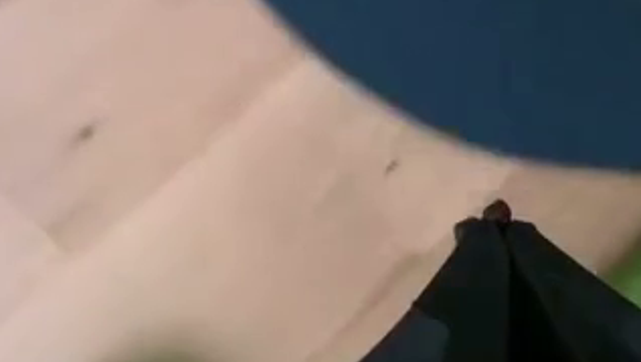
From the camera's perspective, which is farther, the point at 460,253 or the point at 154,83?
the point at 154,83

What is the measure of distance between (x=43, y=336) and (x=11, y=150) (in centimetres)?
7.0

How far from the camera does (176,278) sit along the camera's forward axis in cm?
26.9

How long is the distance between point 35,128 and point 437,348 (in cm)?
23.3

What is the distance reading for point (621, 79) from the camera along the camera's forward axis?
26.8cm

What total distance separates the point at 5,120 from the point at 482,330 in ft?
0.78

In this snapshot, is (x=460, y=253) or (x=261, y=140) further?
(x=261, y=140)

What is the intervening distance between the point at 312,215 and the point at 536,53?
116mm

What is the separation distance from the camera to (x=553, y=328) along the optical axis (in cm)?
6.8

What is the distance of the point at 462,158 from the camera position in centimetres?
27.0

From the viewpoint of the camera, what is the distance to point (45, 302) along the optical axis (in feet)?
0.88

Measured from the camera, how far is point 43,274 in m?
0.27

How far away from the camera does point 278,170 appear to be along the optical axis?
0.880ft

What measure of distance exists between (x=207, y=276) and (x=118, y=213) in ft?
0.13

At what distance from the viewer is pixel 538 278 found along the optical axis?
3.12 inches

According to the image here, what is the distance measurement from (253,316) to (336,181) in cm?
6.2

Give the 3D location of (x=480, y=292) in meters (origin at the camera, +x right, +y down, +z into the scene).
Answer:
(0.019, 0.013, 0.076)

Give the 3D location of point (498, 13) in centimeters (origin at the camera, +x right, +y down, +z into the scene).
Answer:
(7.5, -7.1, 26.4)

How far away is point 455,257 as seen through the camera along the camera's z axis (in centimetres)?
8.8

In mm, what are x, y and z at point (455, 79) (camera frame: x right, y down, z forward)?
(56, -42, 266)
